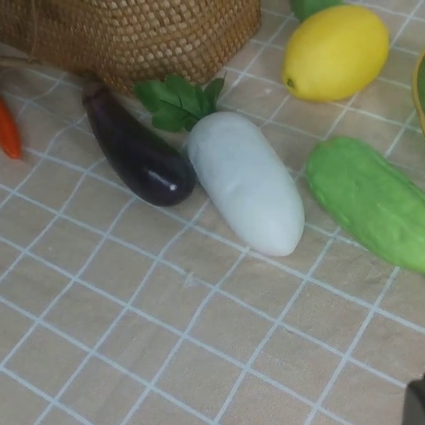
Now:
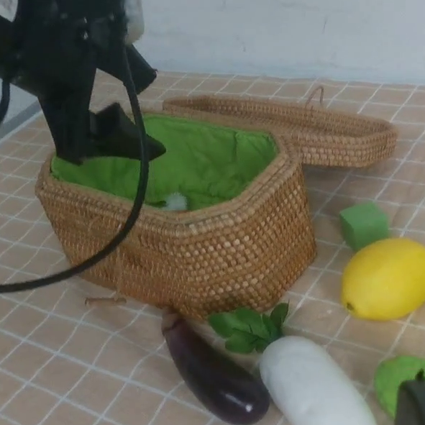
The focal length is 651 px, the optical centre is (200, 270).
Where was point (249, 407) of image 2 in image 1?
[173, 186]
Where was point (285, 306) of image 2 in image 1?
[220, 82]
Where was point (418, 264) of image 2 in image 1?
[370, 37]
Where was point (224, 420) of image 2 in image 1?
[146, 200]
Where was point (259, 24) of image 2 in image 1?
out of view
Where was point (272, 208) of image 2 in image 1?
out of view
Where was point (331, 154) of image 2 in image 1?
out of view
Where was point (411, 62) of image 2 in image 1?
out of view
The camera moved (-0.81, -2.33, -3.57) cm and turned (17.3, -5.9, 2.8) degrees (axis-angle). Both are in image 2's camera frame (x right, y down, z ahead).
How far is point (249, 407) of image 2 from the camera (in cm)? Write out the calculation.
Same point in image 1: (173, 186)
Lens distortion: small
Corrected for the turn = (173, 186) rotated by (-17.3, 5.9, -2.8) degrees = (241, 384)
Disparity in y = 384 - 407 = -23 px
Pixels from centre = 384 - 270 = 114 px
Depth = (focal length · move down - pixels from centre · move ahead) / disparity = (651 · (-2.33) - 114 · (-3.57)) / (-23) = (-1516.83 - (-406.98)) / (-23) = -1109.85 / (-23) = 48.3 cm
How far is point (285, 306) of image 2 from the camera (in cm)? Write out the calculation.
Same point in image 1: (220, 82)
Lens distortion: small
Corrected for the turn = (220, 82) rotated by (-17.3, 5.9, -2.8) degrees = (282, 281)
Disparity in y = 281 - 306 = -25 px
Pixels from centre = 281 - 270 = 11 px
Depth = (focal length · move down - pixels from centre · move ahead) / disparity = (651 · (-2.33) - 11 · (-3.57)) / (-25) = (-1516.83 - (-39.27)) / (-25) = -1477.56 / (-25) = 59.1 cm
